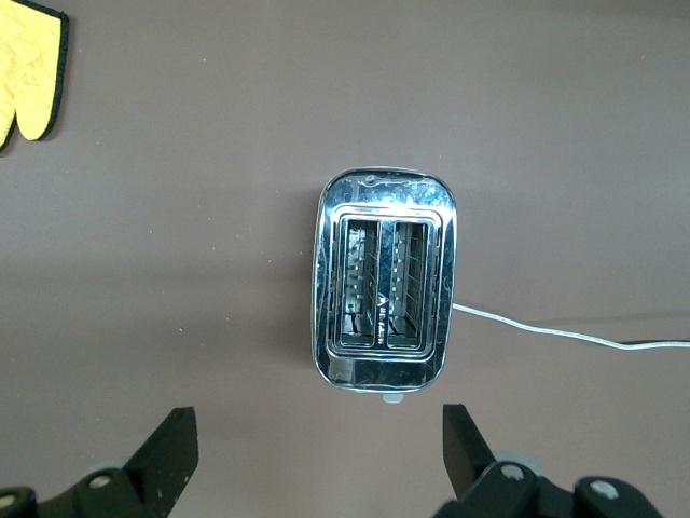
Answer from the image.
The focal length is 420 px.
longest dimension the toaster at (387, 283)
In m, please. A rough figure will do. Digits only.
0.25
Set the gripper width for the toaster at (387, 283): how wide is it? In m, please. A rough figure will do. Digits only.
0.16
